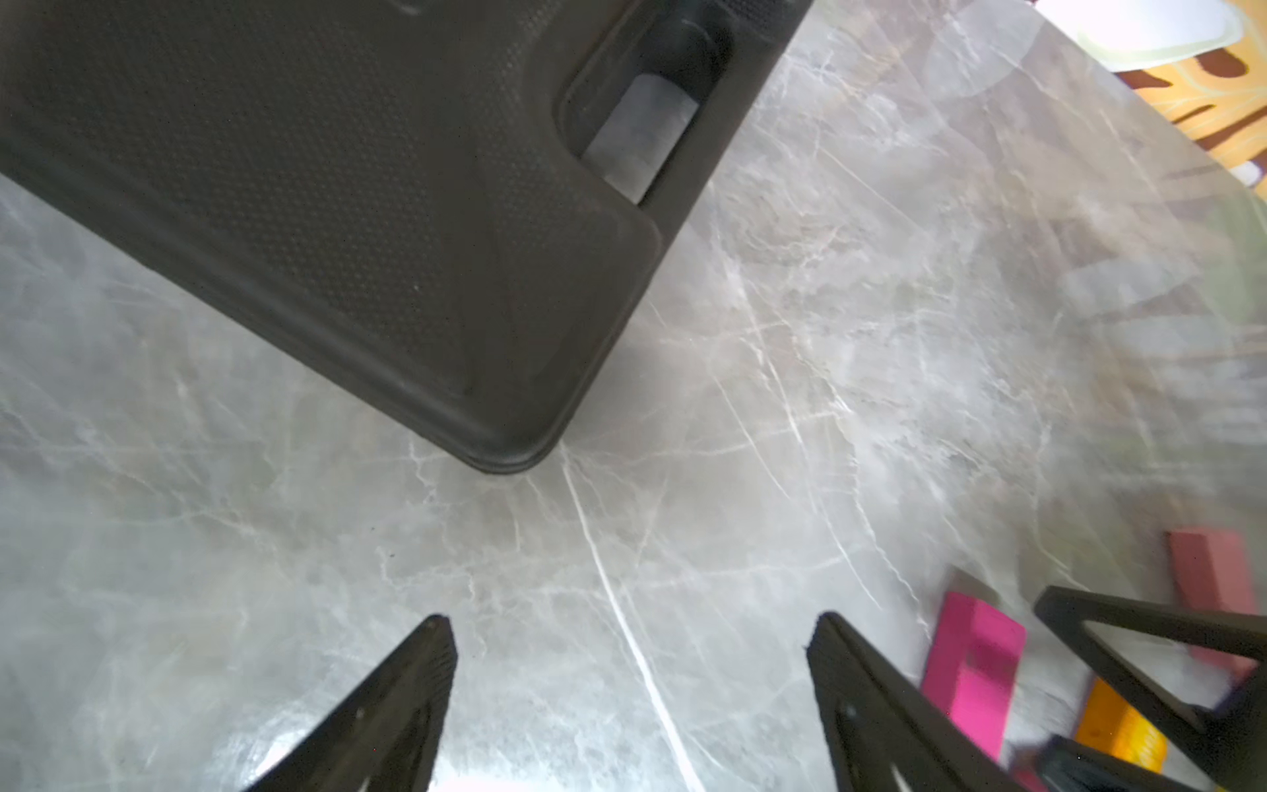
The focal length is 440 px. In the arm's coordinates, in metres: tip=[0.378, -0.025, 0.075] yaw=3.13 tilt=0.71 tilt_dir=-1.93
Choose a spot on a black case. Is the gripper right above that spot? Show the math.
Black case: at (342, 204)
Going straight down, the gripper lands at: (580, 582)
Error right in the image ~ -0.062 m
Error up in the image ~ 0.082 m
Image right, in the arm's axes = (cos(yaw), sin(yaw)) = (cos(3.13), sin(3.13)) = (-1.000, 0.012)
Image up, in the arm's axes = (-sin(yaw), cos(yaw)) = (-0.012, -1.000)
Move = error right * image right + error up * image up = -0.062 * (-1.000, 0.012) + 0.082 * (-0.012, -1.000) = (0.061, -0.083) m
Goal = tip + move = (0.378, -0.025) + (0.061, -0.083) = (0.439, -0.108) m
Distance to move = sqrt(0.061**2 + (-0.083)**2) = 0.103 m
Lined up (within 0.02 m)? 0.103 >= 0.02, so no
